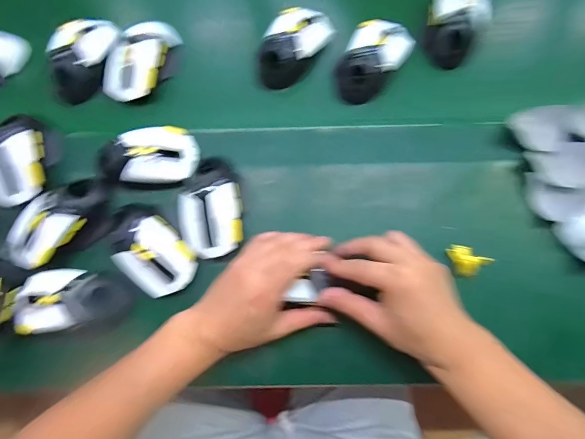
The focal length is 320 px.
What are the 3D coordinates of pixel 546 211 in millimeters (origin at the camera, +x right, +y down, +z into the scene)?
(293, -9, 371)

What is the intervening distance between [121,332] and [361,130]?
0.38m

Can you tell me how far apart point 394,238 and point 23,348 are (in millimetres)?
445

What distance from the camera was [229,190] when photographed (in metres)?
0.35

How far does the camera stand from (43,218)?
1.145ft

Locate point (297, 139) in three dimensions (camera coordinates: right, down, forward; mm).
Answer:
(7, -105, 420)

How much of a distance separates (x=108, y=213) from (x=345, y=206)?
0.931 ft

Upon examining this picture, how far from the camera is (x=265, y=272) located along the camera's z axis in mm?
301

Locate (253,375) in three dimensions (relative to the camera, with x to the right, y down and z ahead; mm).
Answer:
(-42, 167, 345)

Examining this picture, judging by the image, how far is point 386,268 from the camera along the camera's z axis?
0.966ft

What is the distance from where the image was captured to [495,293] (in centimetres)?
45.5

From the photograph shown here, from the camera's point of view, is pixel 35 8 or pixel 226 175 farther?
pixel 35 8

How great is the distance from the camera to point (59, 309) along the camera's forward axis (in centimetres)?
32.8

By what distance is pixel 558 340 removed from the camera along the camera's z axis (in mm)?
366

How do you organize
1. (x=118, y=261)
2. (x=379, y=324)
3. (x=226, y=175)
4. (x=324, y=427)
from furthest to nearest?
(x=324, y=427) → (x=226, y=175) → (x=118, y=261) → (x=379, y=324)

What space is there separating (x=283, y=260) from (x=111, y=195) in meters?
0.23

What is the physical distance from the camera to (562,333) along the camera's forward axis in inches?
14.35

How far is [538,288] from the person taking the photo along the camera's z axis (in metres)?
0.40

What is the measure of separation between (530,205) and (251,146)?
0.34 metres

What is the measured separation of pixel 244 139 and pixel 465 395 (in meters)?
0.34

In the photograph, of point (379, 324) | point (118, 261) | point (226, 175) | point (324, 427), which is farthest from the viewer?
point (324, 427)

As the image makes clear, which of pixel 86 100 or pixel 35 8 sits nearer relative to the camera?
pixel 86 100

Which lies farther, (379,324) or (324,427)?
(324,427)
